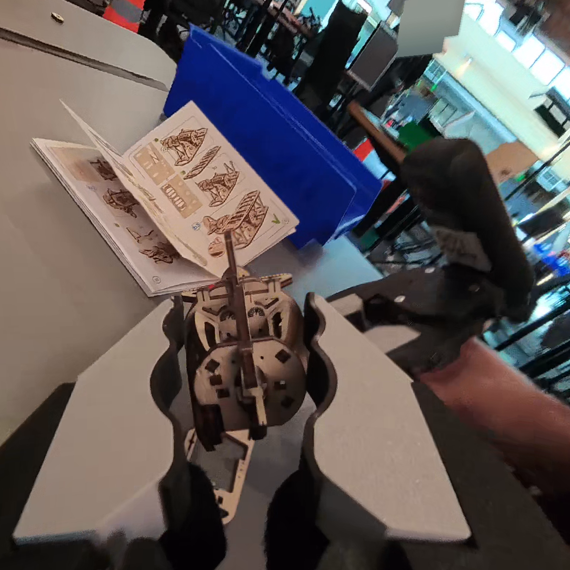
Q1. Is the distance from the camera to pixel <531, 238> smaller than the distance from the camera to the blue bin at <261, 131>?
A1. no

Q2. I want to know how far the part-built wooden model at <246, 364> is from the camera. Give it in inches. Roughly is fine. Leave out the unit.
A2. 5

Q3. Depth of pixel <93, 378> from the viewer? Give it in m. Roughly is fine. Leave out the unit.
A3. 0.09

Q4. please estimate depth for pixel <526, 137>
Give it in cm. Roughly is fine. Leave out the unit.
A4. 553

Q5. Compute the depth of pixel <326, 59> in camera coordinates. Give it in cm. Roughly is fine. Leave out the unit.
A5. 228

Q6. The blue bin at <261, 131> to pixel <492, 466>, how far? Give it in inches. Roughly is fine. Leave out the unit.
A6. 19

